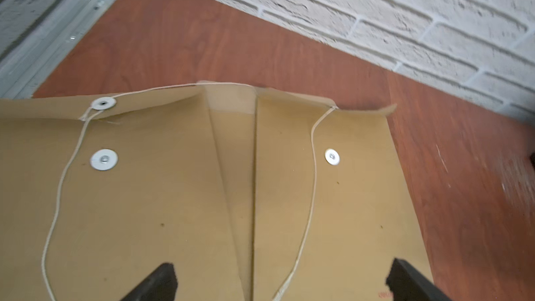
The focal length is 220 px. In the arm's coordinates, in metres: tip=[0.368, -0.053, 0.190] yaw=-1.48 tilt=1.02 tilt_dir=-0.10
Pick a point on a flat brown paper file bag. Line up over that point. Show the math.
Flat brown paper file bag: pixel (350, 206)
Where the gripper would land: (237, 277)
Gap right in the image ≈ 0.149 m
Gap up in the image ≈ 0.082 m
Image right, in the arm's axes = (cos(yaw), sin(yaw)) = (cos(-1.48), sin(-1.48)) = (0.091, -0.996)
Image up, in the arm's axes = (-sin(yaw), cos(yaw)) = (0.996, 0.091)
Move = gap right * image right + gap up * image up = 0.149 * (0.091, -0.996) + 0.082 * (0.996, 0.091) = (0.095, -0.141) m
New position = tip + move = (0.368, -0.053) + (0.095, -0.141) = (0.463, -0.194) m
Length of the move = sqrt(0.095^2 + (-0.141)^2) = 0.170 m
Lined up before moving (within 0.02 m)? 0.170 >= 0.02, so no
